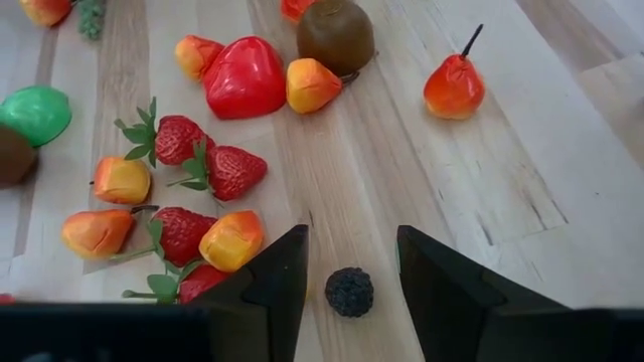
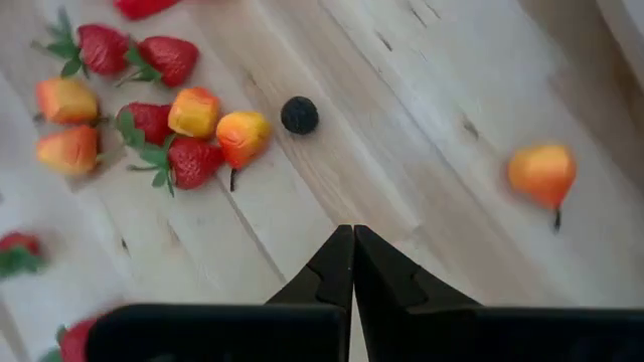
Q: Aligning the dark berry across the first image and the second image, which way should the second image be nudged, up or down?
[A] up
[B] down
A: [B]
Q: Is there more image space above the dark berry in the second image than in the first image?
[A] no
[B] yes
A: [A]
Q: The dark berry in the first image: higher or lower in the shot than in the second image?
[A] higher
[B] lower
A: [B]
